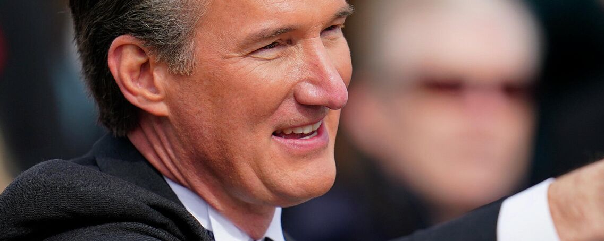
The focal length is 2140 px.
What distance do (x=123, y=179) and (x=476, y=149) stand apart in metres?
5.62

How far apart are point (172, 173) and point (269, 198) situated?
340 millimetres

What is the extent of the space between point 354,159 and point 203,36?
18.3ft

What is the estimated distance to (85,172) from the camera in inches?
170

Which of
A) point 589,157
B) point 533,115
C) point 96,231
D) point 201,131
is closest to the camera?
point 96,231

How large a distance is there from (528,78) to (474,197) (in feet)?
2.17

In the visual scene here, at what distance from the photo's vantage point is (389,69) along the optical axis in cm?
1034

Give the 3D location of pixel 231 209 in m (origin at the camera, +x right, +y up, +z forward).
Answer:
(-0.17, -0.21, 5.14)

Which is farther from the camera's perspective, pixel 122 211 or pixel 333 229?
pixel 333 229

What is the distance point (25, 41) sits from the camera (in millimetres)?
11609

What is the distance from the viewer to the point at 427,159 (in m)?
10.1

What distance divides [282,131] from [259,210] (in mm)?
383

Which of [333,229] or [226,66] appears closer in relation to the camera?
[226,66]

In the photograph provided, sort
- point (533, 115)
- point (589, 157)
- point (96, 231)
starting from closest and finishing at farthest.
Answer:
point (96, 231) → point (589, 157) → point (533, 115)

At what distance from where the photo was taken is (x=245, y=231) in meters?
5.19

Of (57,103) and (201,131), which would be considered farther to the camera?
(57,103)

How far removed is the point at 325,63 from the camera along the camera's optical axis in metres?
4.81

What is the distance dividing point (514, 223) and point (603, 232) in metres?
0.20

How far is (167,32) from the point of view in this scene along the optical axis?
4815mm

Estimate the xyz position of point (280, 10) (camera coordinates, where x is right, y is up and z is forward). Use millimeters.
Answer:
(-46, 242, 4715)

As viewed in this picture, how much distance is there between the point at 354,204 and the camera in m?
9.87

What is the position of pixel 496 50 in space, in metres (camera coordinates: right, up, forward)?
(0.93, 0.34, 10.15)

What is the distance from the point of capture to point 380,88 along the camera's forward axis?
34.2ft
